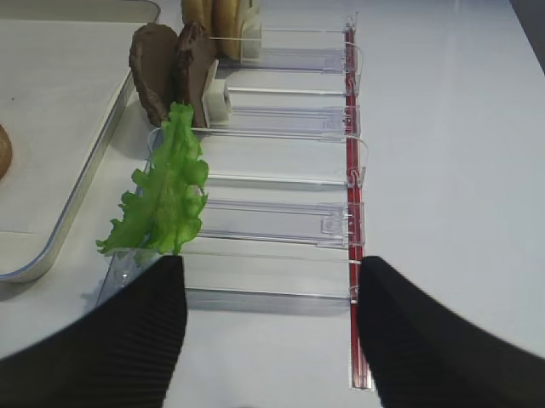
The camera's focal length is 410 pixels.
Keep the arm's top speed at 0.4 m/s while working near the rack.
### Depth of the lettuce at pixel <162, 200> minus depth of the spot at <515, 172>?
-4.0 in

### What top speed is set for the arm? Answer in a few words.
0.4 m/s

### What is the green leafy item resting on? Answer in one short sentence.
It is resting on the clear rack.

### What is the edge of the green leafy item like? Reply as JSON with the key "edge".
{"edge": "ruffled"}

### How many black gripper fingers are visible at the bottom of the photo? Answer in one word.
Two

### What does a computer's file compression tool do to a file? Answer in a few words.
Makes it take less space

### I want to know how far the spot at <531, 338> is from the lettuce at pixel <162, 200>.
10.1 in

